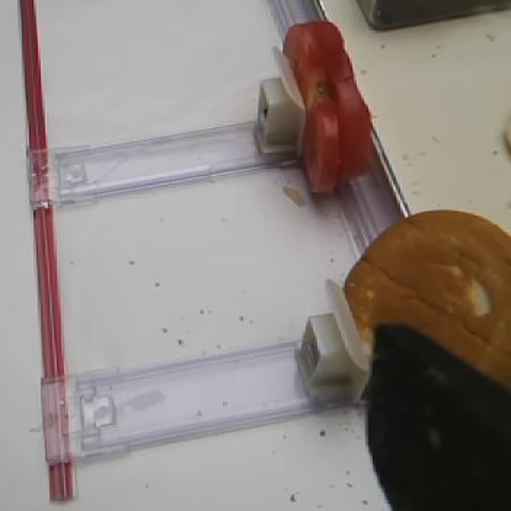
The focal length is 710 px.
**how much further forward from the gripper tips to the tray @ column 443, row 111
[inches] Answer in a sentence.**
Measured along the approach axis, the fingertips are short of the tray @ column 443, row 111 by 11.8 in.

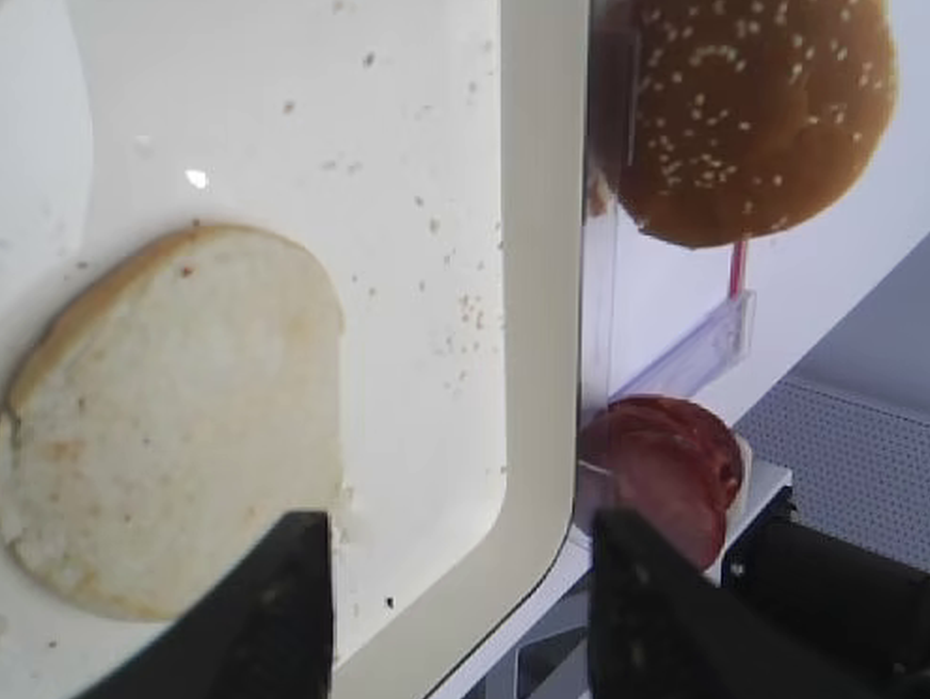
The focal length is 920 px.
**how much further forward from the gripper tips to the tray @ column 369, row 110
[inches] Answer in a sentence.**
Measured along the approach axis, the fingertips are short of the tray @ column 369, row 110 by 5.2 in.

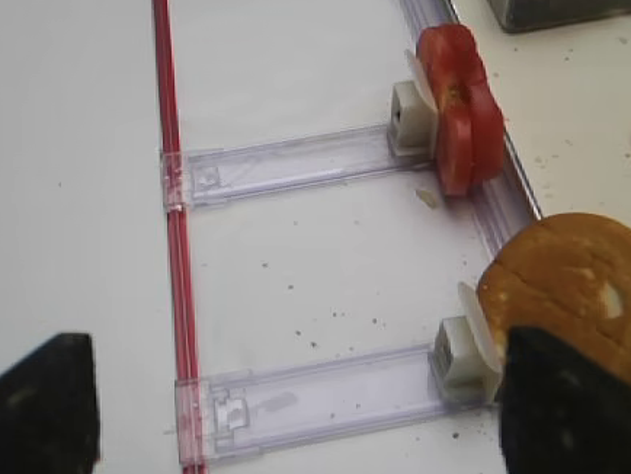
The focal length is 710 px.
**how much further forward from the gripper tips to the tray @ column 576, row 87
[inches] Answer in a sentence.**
Measured along the approach axis, the fingertips are short of the tray @ column 576, row 87 by 12.5 in.

